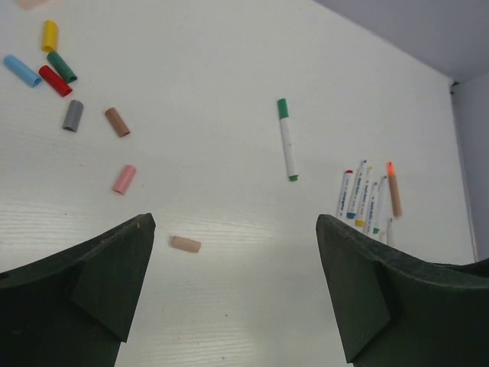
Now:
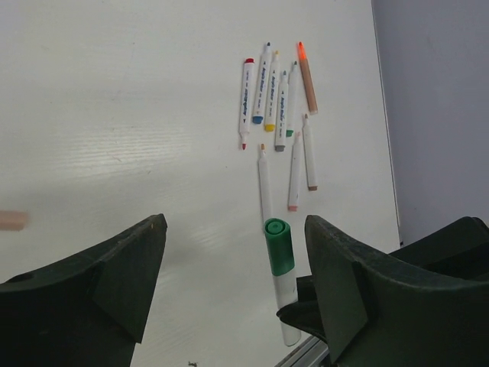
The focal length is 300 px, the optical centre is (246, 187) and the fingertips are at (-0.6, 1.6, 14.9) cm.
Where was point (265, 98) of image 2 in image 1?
[358, 200]
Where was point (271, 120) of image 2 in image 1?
[362, 217]
